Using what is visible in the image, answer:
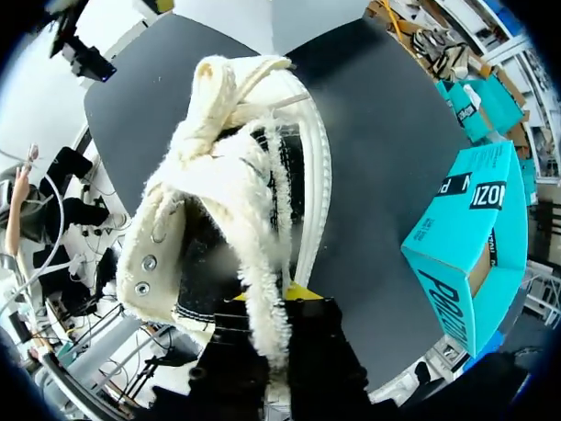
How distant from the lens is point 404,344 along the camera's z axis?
1.006ft

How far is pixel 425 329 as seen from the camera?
30.6 centimetres

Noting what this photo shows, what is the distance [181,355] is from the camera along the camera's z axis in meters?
0.710

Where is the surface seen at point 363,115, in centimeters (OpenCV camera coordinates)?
(13.6, -15.7, 27.0)

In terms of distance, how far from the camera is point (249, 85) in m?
0.090

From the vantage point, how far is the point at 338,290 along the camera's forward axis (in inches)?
11.40

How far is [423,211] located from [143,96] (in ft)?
1.890

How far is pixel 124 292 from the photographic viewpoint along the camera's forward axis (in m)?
0.072

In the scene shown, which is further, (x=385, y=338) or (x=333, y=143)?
(x=385, y=338)

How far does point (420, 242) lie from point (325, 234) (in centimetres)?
16.0

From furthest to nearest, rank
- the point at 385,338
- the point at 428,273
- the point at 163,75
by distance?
the point at 385,338
the point at 163,75
the point at 428,273

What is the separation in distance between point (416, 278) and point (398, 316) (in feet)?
0.287

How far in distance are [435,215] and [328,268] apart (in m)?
0.209

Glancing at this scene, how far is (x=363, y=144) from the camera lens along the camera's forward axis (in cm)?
27.4

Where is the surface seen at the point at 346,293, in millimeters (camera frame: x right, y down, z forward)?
(111, 139, 291)

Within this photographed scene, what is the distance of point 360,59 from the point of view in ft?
0.858

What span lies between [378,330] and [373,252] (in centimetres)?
18.2

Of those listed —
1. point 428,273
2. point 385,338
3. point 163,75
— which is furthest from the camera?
point 385,338

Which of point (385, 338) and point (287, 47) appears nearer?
point (287, 47)

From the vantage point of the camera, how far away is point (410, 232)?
0.935ft

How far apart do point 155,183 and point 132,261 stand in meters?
0.042

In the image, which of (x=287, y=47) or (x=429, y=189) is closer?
(x=287, y=47)

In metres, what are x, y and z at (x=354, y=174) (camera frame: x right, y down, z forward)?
(0.113, -0.055, 0.277)
